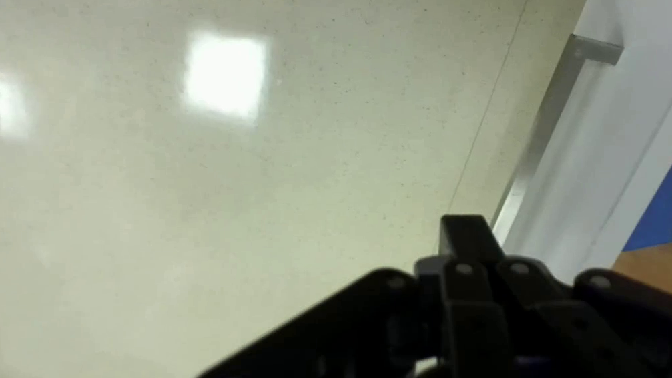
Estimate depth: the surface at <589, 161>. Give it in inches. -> About 12.9 inches
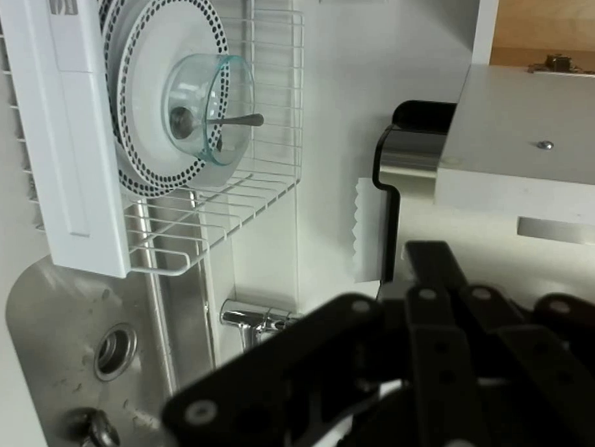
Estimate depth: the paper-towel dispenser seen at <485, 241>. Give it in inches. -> About 27.8 inches
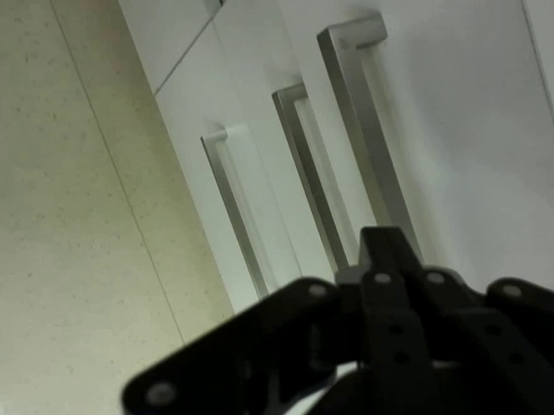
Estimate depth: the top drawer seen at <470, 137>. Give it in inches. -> About 10.3 inches
